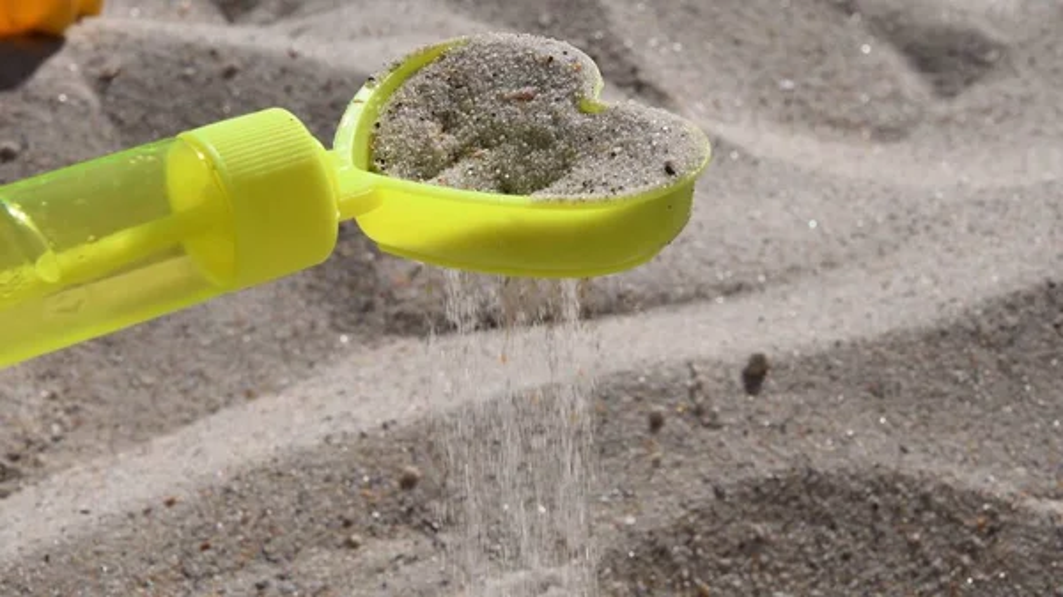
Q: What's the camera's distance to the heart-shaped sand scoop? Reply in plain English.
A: Its depth is about 49.0 cm.
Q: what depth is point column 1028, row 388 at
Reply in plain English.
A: About 61.6 cm from the camera.
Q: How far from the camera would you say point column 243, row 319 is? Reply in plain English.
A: The depth is 65.5 cm.
